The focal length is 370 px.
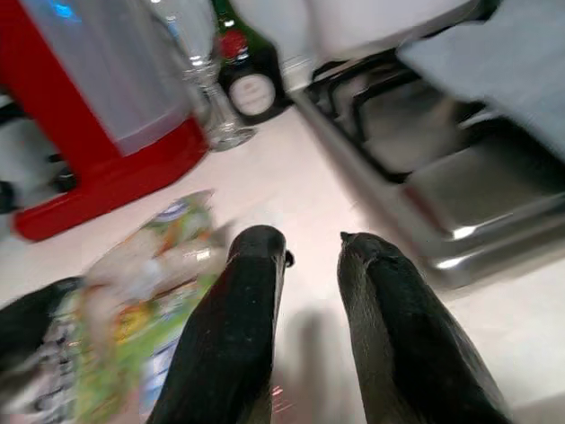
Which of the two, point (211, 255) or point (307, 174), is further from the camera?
point (307, 174)

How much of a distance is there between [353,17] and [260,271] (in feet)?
1.163

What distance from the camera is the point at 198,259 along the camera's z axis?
184 millimetres

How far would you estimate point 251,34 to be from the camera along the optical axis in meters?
0.469

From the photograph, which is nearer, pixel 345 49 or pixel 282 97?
pixel 345 49

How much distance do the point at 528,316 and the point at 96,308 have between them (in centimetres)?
18.3

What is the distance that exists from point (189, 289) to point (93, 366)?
0.183 feet

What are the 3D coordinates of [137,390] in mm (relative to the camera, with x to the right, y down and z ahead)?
(-57, 70, 139)

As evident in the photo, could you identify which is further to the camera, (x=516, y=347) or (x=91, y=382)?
(x=91, y=382)

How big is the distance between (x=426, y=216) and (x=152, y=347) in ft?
0.416

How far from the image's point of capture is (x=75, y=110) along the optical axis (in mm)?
381

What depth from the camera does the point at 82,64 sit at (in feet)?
1.193

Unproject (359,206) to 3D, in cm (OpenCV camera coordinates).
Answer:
(4.6, -0.4, 21.4)

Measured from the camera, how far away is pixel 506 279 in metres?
0.130

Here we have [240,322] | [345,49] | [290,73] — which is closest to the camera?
[240,322]

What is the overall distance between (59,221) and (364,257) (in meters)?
0.457

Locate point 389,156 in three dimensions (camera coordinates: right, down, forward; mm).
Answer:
(66, -34, 221)

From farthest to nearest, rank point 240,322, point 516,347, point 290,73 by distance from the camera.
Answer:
point 290,73 > point 516,347 > point 240,322

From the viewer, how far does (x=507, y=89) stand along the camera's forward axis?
163mm

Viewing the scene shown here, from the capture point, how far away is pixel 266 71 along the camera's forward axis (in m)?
0.476

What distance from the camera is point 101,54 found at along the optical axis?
369mm

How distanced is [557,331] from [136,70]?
0.425 m

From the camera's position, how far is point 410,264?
3.11 inches
